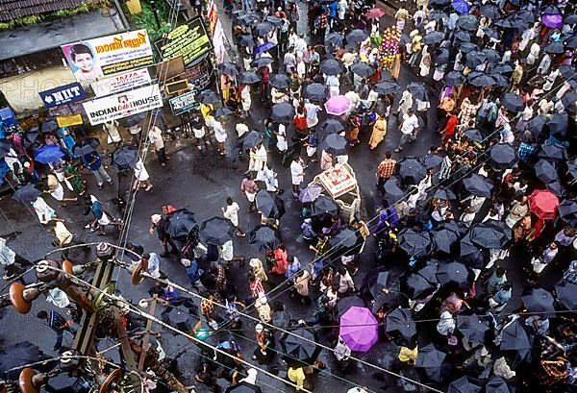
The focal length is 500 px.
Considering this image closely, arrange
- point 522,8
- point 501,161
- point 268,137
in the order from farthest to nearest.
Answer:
point 522,8 → point 268,137 → point 501,161

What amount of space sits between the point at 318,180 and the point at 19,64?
387 inches

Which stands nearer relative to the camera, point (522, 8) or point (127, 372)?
point (127, 372)

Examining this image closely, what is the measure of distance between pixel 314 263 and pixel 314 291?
0.89 meters

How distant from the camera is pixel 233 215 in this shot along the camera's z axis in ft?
43.6

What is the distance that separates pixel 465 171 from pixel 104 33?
40.0ft

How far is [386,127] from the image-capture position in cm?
1593

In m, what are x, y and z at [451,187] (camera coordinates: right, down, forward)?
(4.51, -0.24, 13.81)

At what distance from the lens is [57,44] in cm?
1566

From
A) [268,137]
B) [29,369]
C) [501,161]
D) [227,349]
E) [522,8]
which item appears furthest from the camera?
[522,8]

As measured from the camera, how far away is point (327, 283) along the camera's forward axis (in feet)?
37.9

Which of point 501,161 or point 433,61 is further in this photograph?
point 433,61

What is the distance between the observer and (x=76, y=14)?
16812 mm

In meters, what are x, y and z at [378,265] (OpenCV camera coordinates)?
(2.32, 1.79, 12.90)

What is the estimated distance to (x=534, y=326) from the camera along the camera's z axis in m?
10.5

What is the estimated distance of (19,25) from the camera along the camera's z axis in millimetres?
16328

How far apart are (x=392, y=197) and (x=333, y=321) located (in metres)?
3.54

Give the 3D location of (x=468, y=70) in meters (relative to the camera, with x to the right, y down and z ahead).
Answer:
(5.94, -4.15, 16.45)

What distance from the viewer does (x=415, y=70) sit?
19.0 m

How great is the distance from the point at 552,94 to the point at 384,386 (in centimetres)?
1169

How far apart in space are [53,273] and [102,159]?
11.9 metres

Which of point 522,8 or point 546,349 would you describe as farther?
point 522,8

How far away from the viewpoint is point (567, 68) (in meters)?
16.1
